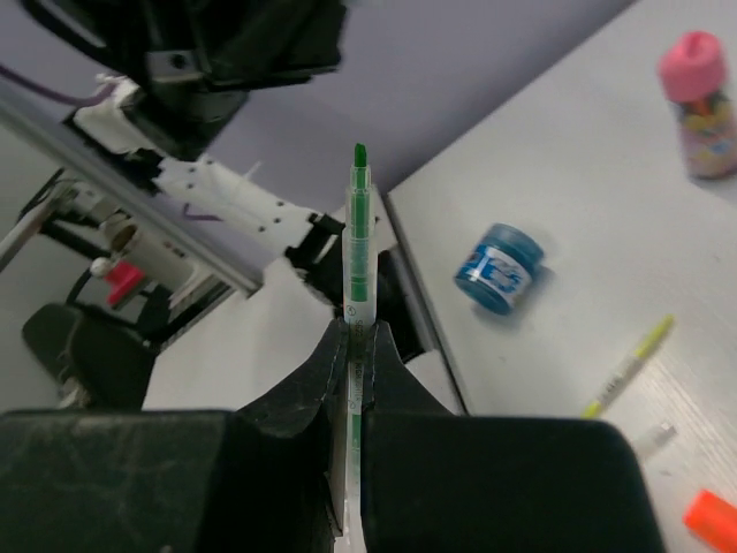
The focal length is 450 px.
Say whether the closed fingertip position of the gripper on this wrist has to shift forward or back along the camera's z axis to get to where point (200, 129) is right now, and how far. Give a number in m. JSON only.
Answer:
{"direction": "forward", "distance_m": 0.155}

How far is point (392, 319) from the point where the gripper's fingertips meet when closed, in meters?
0.405

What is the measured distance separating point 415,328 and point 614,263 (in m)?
0.218

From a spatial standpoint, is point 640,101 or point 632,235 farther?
point 640,101

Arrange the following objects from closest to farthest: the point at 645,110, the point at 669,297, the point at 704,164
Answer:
the point at 669,297
the point at 704,164
the point at 645,110

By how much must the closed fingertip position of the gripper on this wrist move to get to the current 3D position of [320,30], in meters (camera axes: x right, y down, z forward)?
(-0.015, -0.107, 0.014)

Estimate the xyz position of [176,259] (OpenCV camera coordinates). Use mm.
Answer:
(-486, -32, 1084)

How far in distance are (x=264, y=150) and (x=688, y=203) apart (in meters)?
0.580

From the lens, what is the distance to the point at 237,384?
702mm

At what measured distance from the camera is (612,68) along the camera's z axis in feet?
1.923

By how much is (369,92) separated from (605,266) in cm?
45.2

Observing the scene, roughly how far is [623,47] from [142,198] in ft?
2.412

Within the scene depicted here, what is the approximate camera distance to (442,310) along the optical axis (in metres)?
0.522

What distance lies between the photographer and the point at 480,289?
435 mm

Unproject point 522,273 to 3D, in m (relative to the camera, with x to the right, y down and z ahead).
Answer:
(0.138, 0.000, 0.433)

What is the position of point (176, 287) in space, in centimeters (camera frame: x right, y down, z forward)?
(-49.6, 3.5, 110.6)

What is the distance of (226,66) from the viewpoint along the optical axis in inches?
6.45

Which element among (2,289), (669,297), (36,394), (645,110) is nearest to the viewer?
(669,297)

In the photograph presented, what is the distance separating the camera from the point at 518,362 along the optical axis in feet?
1.379

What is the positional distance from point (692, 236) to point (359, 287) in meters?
0.377

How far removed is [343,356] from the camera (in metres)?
0.111

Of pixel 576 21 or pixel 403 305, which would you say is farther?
pixel 576 21

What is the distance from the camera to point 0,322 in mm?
2169

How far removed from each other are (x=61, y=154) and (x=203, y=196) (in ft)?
0.983

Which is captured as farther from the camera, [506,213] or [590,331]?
[506,213]

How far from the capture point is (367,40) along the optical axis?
657 millimetres

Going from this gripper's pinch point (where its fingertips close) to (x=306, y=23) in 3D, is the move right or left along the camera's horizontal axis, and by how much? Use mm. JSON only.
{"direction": "left", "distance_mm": 19}
